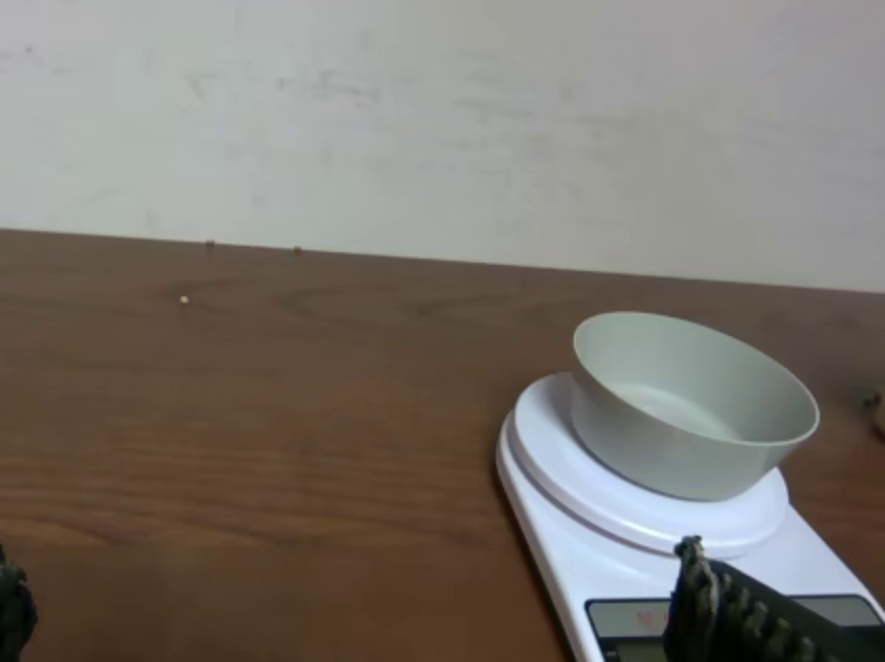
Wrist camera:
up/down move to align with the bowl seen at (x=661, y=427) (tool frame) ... 3.5 inches down
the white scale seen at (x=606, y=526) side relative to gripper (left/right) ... Right
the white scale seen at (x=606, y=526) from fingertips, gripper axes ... 4.5 inches to the right, 5.3 inches down, 6.9 inches forward
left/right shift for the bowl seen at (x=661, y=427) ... 5.3 inches to the right
